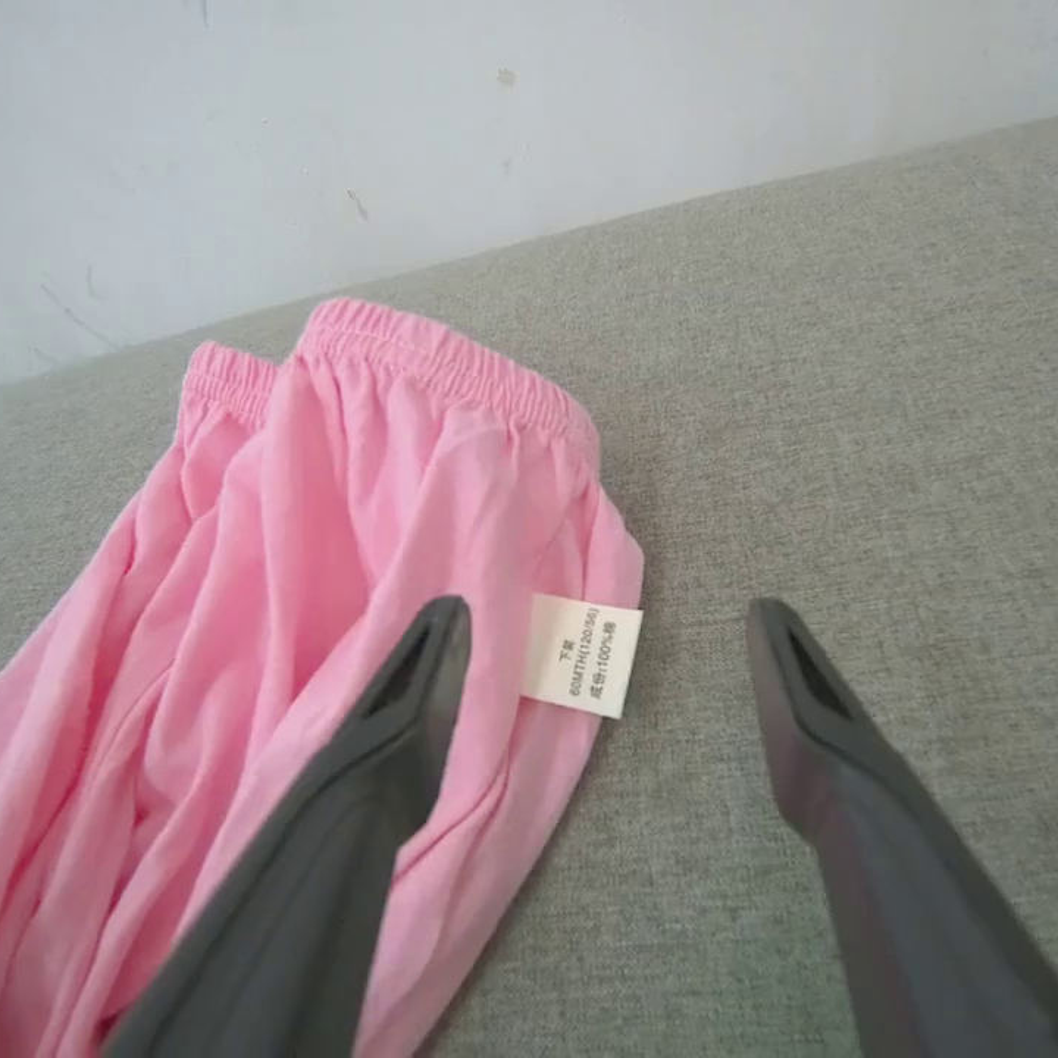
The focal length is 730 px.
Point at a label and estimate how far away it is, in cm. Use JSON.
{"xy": [582, 654], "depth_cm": 16.2}
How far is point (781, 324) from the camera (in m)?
0.249
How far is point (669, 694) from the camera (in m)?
0.169
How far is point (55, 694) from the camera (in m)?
0.163
